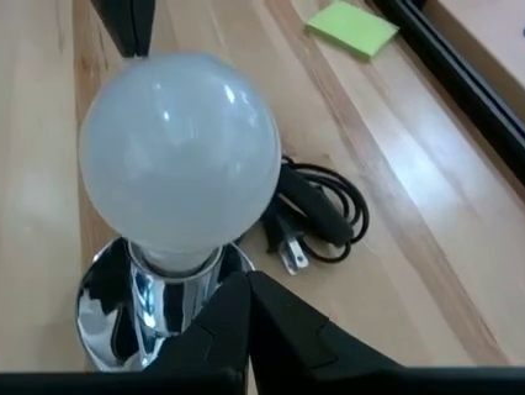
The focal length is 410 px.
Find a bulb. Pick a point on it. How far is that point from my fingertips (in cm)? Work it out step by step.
Where the fingertips would meet: pixel (259, 291), depth ≈ 10.9 cm
Bulb: pixel (180, 146), depth ≈ 10.6 cm
Forward = object depth - fingertip depth = 10.6 - 10.9 = -0.3 cm
Right of the fingertips ≈ -2.1 cm
Down from the fingertips ≈ -3.8 cm
Distance = √(forward² + right² + down²) = √((-0.3)² + (-2.1)² + (-3.8)²) = 4.4 cm
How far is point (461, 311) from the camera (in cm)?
24.5
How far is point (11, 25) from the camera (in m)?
0.350
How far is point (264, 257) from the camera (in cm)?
25.0
